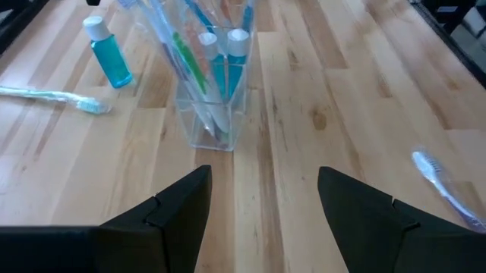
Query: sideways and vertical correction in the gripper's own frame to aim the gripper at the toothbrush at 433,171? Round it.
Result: right by 19 centimeters, down by 7 centimeters
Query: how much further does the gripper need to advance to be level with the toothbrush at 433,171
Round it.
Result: 14 centimeters
